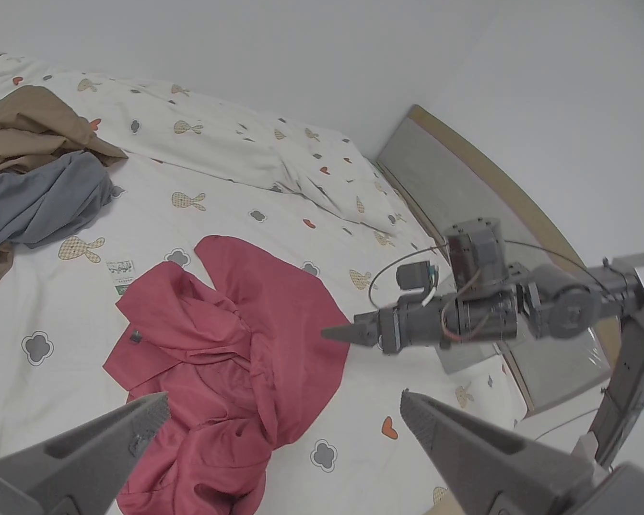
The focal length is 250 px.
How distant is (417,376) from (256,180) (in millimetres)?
647

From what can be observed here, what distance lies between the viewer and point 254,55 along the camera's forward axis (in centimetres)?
82.8

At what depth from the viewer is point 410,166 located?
4.292ft

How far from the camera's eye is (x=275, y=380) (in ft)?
0.922

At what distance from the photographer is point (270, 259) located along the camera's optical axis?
0.436 meters

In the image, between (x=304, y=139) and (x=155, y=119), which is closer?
(x=155, y=119)

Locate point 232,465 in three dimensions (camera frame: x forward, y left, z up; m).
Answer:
(0.193, 0.084, -0.214)

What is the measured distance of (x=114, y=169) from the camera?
1.484ft

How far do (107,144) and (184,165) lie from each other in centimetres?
20.7

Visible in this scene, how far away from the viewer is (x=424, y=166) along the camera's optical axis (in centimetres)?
122.8

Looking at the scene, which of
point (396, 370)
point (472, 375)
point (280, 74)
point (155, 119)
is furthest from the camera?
point (280, 74)

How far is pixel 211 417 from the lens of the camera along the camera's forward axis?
9.94 inches

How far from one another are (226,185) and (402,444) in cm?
70.8

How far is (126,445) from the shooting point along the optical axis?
50mm

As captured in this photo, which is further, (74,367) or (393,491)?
(393,491)

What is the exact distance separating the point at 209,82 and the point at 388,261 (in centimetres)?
98.0

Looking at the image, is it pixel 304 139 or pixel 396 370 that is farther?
pixel 304 139

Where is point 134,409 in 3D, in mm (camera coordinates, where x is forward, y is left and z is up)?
(61, 63, -53)

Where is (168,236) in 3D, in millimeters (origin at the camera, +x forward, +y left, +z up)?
(417, 291, 44)

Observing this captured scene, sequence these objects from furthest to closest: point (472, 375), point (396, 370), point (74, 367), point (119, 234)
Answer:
1. point (472, 375)
2. point (396, 370)
3. point (119, 234)
4. point (74, 367)

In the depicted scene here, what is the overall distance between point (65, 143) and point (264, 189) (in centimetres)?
50.4

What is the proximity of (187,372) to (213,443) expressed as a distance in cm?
10.0

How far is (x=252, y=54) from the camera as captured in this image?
821mm
